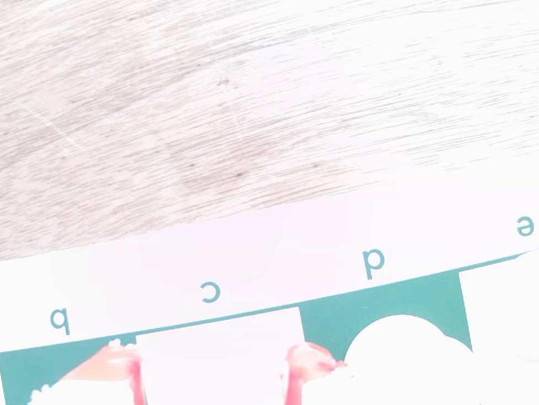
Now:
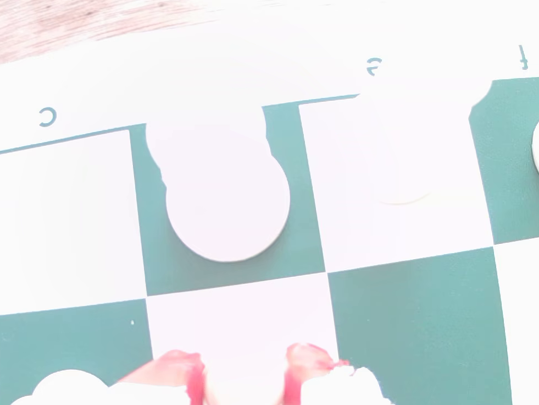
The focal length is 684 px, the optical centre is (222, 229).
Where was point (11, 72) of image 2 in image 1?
[162, 241]
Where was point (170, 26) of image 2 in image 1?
[327, 190]
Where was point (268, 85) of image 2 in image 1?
[428, 251]
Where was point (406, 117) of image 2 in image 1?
out of view
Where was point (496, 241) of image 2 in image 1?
out of view
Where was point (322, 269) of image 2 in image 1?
out of view
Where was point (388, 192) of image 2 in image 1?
[537, 349]
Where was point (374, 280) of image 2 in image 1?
out of view
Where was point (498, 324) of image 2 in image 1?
out of view
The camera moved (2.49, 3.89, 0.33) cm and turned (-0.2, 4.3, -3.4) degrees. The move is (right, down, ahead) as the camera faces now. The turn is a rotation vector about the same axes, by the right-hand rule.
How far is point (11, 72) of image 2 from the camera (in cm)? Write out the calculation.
Match in image 1: (162, 241)
Lens distortion: too large to triangulate
Estimated depth ≈ 15.3 cm
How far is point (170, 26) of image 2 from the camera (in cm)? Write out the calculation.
Match in image 1: (327, 190)
Lens distortion: too large to triangulate
Estimated depth ≈ 15.2 cm
